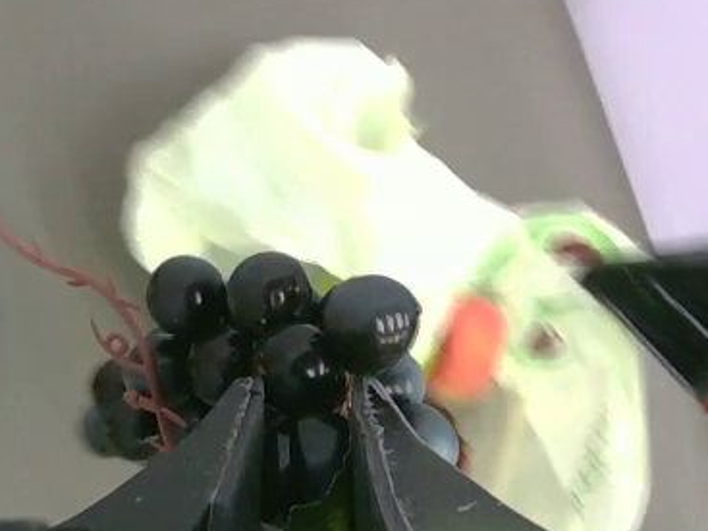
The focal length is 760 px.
- larger camera distance the spot at (240, 284) or the spot at (81, 317): the spot at (81, 317)
- camera-nearest of the spot at (705, 255) and the grapes at (288, 340): the grapes at (288, 340)
- line length the grapes at (288, 340) to the spot at (47, 479): 266 millimetres
- the spot at (54, 8) depth estimate: 426 millimetres
- the spot at (301, 362) camera distance: 139 millimetres
- depth of the spot at (47, 479): 352 millimetres
- depth to the spot at (6, 477): 341 millimetres
- the spot at (301, 362) distance from the spot at (705, 255): 245 millimetres
